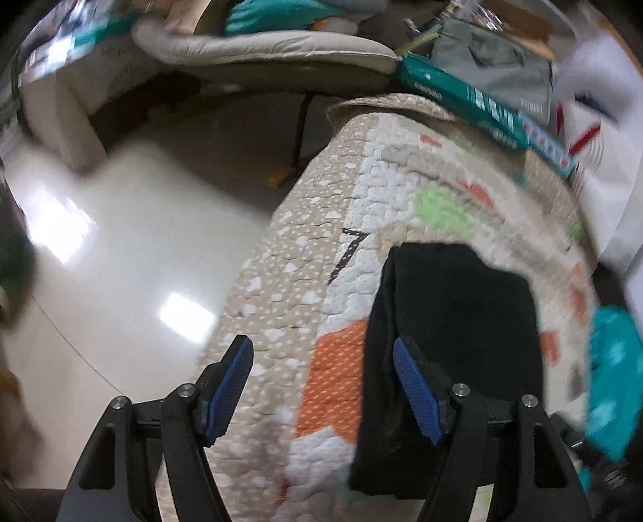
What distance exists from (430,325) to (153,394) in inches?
20.37

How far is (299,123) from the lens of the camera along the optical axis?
59.4cm

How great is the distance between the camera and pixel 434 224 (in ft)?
0.866

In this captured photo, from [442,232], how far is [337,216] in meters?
0.120

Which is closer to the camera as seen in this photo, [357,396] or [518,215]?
[357,396]

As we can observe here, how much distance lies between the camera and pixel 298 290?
208mm

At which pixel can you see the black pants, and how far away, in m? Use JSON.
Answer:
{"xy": [456, 324], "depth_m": 0.157}

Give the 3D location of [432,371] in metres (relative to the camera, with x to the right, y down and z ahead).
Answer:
(0.042, 0.041, 0.082)

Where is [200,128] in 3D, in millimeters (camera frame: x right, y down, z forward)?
(-466, -515, 801)

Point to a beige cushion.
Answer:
(263,49)

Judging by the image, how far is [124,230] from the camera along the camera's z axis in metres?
0.528

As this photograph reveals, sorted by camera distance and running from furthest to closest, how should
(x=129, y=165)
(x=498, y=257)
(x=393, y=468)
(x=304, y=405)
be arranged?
(x=129, y=165)
(x=498, y=257)
(x=304, y=405)
(x=393, y=468)

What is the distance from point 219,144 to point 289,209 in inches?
26.85

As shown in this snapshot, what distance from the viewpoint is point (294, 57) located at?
345mm

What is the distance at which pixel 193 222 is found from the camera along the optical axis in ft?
1.961

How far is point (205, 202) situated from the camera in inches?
25.17

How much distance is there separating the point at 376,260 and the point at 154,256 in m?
0.546

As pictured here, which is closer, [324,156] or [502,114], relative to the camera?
[324,156]

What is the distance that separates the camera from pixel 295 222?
0.860 feet

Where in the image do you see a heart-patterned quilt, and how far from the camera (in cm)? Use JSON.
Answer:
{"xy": [366, 201], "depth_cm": 26.4}
